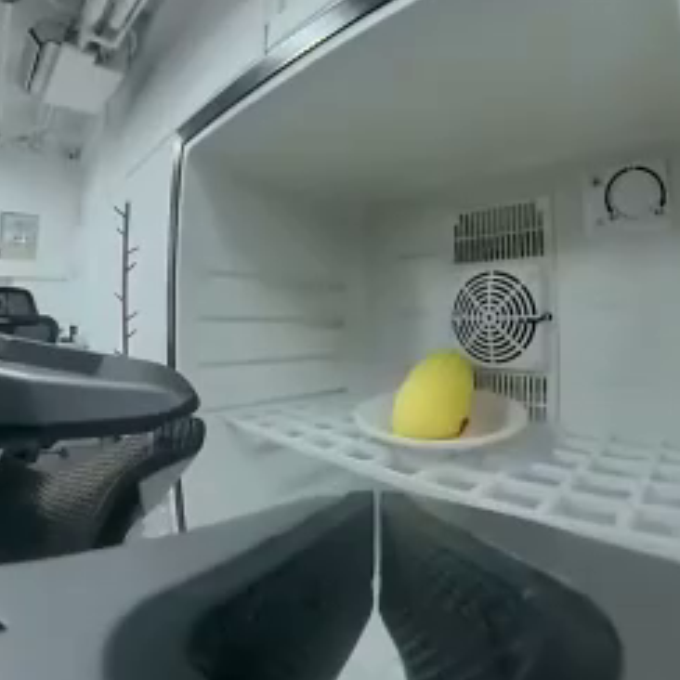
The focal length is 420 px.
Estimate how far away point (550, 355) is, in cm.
33.0
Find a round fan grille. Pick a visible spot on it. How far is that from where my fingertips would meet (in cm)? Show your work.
Where the fingertips would meet: at (352, 483), depth: about 10.7 cm
Round fan grille: at (489, 319), depth: about 36.2 cm
Ahead = object depth - fingertip depth = 36.2 - 10.7 = 25.5 cm
Right of the fingertips: about 10.4 cm
Down from the fingertips: about -2.3 cm
Distance = sqrt(ahead^2 + right^2 + down^2) = sqrt(25.5^2 + 10.4^2 + (-2.3)^2) = 27.6 cm
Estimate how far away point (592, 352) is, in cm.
30.8
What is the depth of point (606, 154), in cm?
30.2
